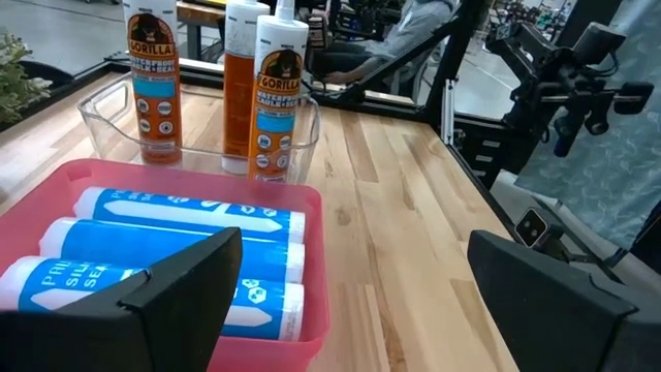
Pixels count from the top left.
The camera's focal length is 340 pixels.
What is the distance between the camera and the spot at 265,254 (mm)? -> The estimated depth of the spot at 265,254 from the camera is 309 millimetres.
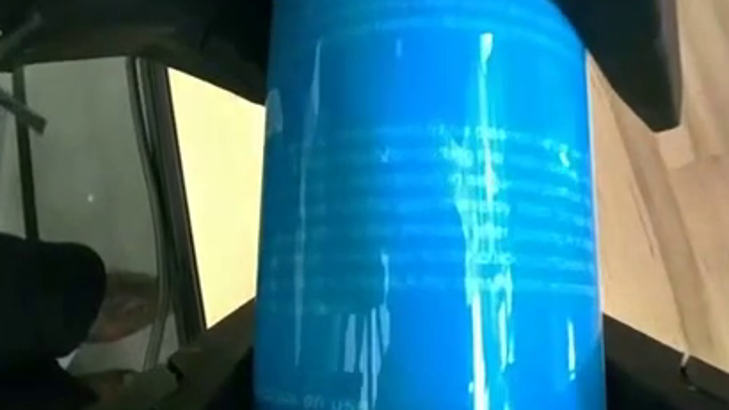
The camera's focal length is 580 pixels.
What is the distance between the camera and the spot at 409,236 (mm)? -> The estimated depth of the spot at 409,236 from the camera is 63 millimetres.
